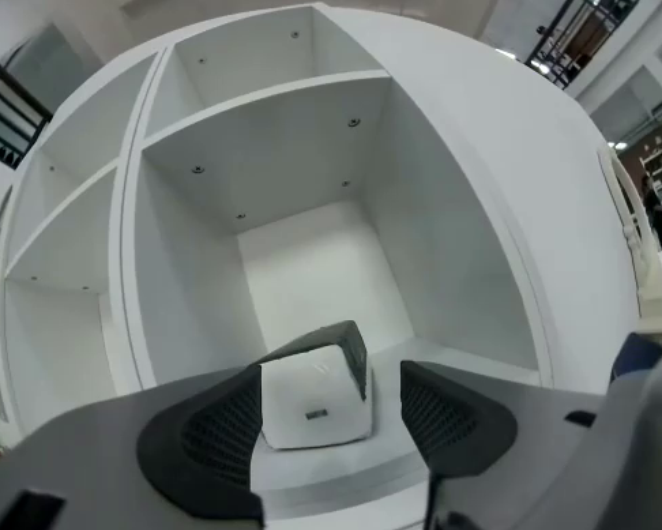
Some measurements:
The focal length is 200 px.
1. Depth reading at the pack at (316, 398), in inches? A rough figure will do. Format: JSON
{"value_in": 5}
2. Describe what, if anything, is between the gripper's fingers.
A white and grey block-shaped item with a small dark mark on it is between the gripper's fingers.
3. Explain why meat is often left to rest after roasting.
Resting lets the juices settle back through the meat, so less runs out when it is carved.
4. Report the depth value at the point at (442, 128). (in inches) A rough figure will do. Format: JSON
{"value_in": 6}
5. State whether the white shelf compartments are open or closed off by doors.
The white shelf compartments are open at the front, with no doors covering them.
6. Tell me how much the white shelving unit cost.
I can't tell what the shelving unit cost from the photo.
7. Compared with the point at (331, 403), is the point at (463, 354) closer to the camera? Format: JSON
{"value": false}
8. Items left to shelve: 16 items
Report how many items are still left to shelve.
16 items
